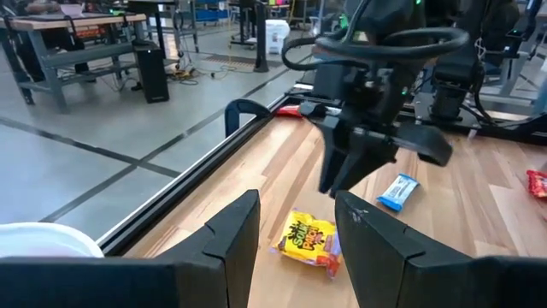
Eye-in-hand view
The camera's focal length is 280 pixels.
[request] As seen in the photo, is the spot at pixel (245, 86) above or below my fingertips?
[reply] above
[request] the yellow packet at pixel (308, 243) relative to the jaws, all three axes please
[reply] right: 2.6 cm, then down: 13.4 cm, then forward: 15.1 cm
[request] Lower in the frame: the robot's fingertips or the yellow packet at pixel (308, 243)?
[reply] the yellow packet at pixel (308, 243)
